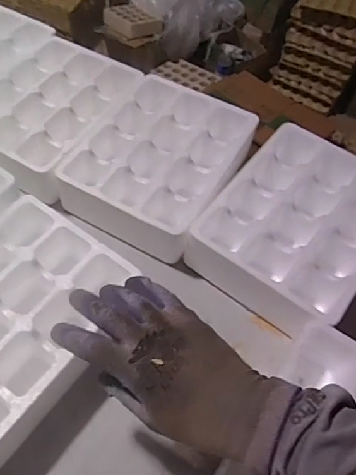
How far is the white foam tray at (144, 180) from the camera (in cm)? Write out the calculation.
Endpoints: (197, 91), (104, 231)
Actual size ≈ 23.1 cm
Size in pixels = √((197 - 104)² + (231 - 91)²) = 168 px
Focal length ≈ 430 px
Distance from the camera = focal length × actual size / size in pixels = 430 × 23.1 / 168 = 59.1 cm
